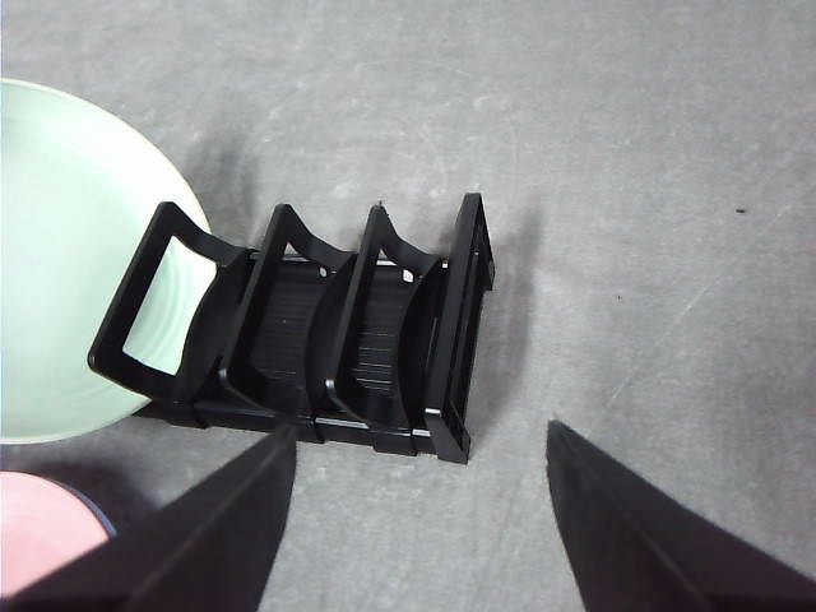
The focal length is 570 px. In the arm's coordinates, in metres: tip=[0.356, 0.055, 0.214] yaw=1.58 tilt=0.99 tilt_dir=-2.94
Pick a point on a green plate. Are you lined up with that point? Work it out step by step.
Green plate: at (51, 255)
Going straight down, the gripper lands at: (522, 582)
Error right in the picture ≈ -0.260 m
Error up in the picture ≈ 0.175 m
Picture right, in the arm's axes = (cos(yaw), sin(yaw)) = (cos(1.58), sin(1.58)) = (-0.009, 1.000)
Picture up, in the arm's axes = (-sin(yaw), cos(yaw)) = (-1.000, -0.009)
Move = error right × picture right + error up × picture up = -0.260 × (-0.009, 1.000) + 0.175 × (-1.000, -0.009) = (-0.173, -0.262) m
Goal = tip + move = (0.356, 0.055) + (-0.173, -0.262) = (0.183, -0.207) m
Length of the move = √((-0.173)² + (-0.262)²) = 0.314 m
Lined up (within 0.02 m)? 0.314 ≥ 0.02, so no
